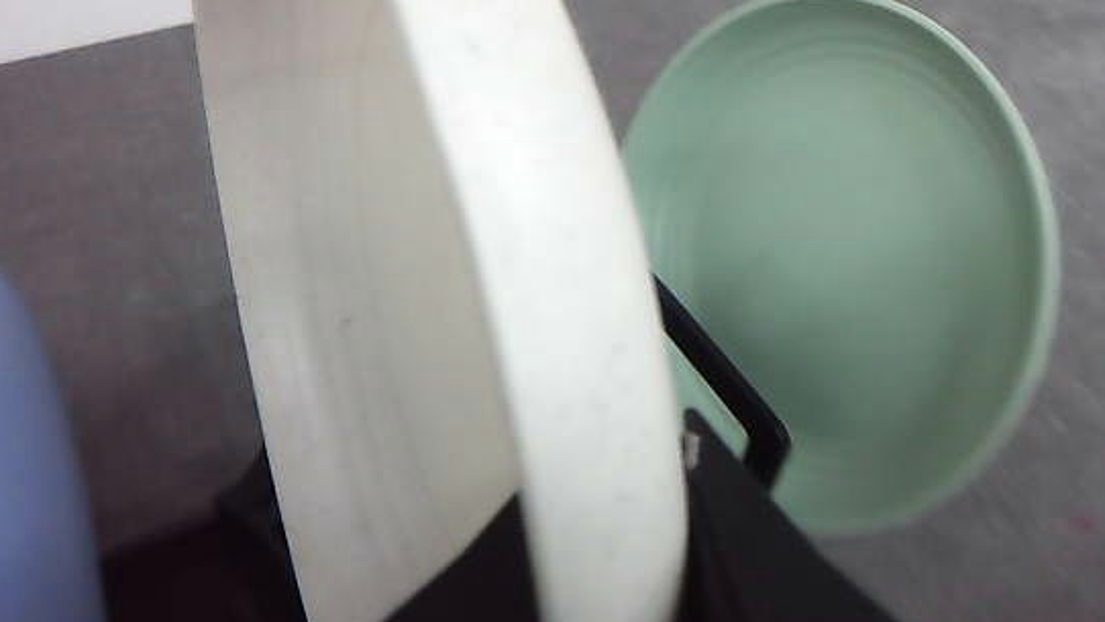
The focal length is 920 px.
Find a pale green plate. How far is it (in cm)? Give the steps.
Pixel: (840, 182)
Endpoints: (740, 7), (981, 465)
Size in the image = sqrt((981 - 740)^2 + (465 - 7)^2) = 518 px
Physical size: about 19.5 cm
Distance = focal length * physical size / size in the image = 920 * 19.5 / 518 = 34.6 cm
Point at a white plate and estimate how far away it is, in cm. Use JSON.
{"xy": [437, 245], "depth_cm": 17.2}
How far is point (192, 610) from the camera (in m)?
0.32
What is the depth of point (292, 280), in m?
0.23
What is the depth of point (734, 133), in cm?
39.9
